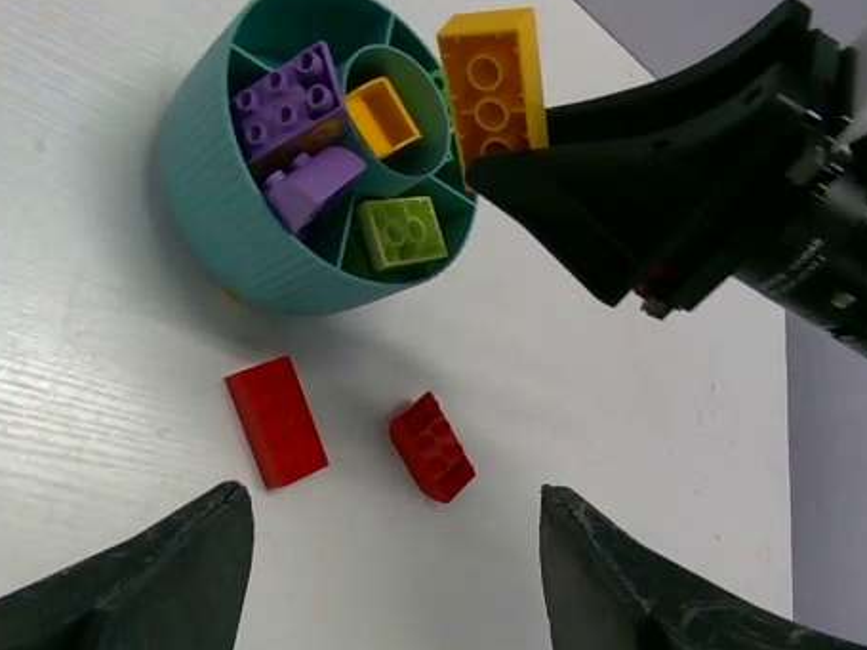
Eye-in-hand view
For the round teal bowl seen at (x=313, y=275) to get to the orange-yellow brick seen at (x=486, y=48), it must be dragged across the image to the right.
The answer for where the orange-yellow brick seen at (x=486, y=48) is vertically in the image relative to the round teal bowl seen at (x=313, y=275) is up.
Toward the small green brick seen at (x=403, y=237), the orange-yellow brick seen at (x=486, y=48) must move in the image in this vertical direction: down.
